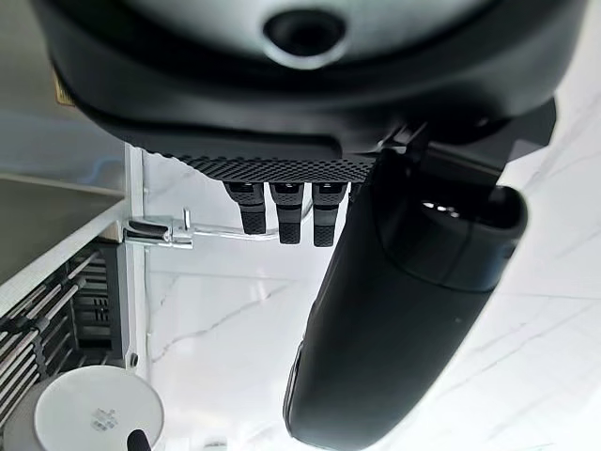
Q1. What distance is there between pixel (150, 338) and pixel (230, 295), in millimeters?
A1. It's about 183 millimeters.

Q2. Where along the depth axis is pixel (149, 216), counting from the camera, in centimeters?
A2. About 46.6 centimeters.

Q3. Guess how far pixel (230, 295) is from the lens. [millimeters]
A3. About 556 millimeters from the camera.

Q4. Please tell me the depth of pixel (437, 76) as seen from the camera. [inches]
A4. 1.9 inches or so.

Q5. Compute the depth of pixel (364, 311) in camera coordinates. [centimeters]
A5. The camera is 6.7 centimeters from pixel (364, 311).

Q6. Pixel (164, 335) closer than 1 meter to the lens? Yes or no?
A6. Yes

